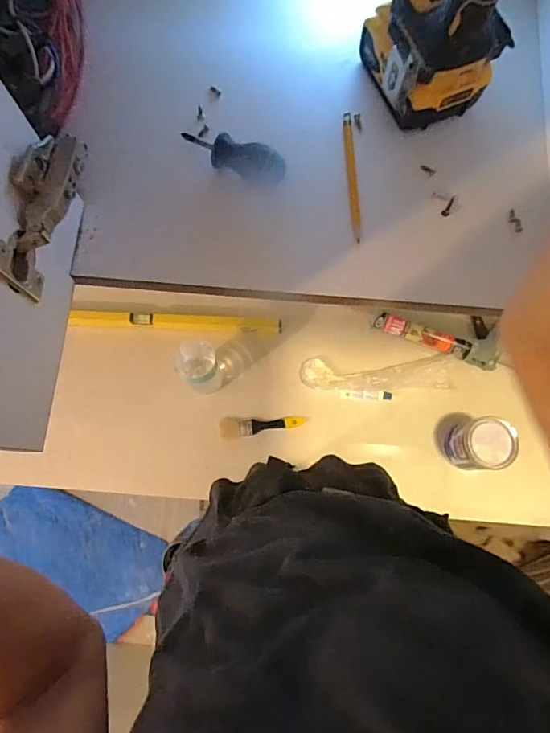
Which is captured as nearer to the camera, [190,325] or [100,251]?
[100,251]

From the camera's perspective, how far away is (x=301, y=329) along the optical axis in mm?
1016

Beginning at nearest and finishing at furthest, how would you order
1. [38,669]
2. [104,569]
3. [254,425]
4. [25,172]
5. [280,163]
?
[38,669] < [25,172] < [280,163] < [254,425] < [104,569]

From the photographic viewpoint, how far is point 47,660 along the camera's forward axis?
0.265 meters

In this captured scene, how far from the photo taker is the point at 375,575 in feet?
0.835

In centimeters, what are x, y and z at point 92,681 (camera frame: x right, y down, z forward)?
(-11.5, 19.7, 28.7)

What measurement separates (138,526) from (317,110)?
1643 millimetres

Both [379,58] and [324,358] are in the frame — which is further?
[324,358]

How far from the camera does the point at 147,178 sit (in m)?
0.424

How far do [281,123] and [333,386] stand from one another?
2.033 ft

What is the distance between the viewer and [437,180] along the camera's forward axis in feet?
1.423

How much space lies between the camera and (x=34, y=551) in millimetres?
1700

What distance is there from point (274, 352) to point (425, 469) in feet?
1.345

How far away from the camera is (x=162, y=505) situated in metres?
1.743

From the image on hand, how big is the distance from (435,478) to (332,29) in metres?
0.816

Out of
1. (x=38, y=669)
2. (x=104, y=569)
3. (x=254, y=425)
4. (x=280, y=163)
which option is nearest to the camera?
(x=38, y=669)

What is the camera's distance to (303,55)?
46.0 cm

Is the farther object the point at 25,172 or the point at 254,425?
the point at 254,425

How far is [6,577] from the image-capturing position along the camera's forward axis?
255 millimetres

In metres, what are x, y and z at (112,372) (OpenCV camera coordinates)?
(-0.352, 0.013, 0.990)

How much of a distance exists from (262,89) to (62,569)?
1.781 m

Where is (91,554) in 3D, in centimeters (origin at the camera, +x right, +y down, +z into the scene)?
(-68.7, 70.6, 171.2)

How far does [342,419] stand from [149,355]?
446 millimetres
